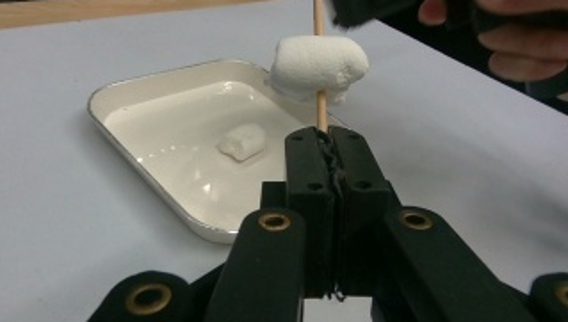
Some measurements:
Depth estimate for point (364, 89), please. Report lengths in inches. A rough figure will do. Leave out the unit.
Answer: 15
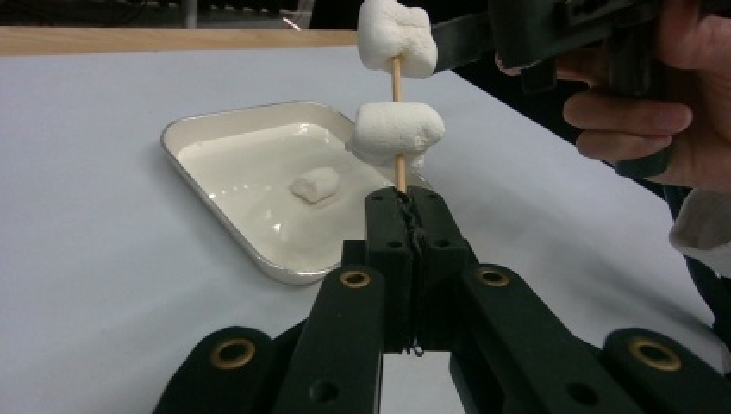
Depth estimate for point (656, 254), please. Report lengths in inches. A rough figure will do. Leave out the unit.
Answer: 14
